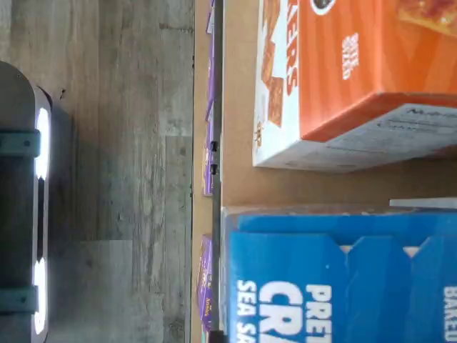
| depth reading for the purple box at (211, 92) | 811 millimetres |
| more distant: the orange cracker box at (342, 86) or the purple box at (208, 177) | The purple box |
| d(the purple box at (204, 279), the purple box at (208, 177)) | 187 millimetres |
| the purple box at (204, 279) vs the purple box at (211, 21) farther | The purple box at (211, 21) |
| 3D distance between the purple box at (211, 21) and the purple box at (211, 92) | 205 millimetres |
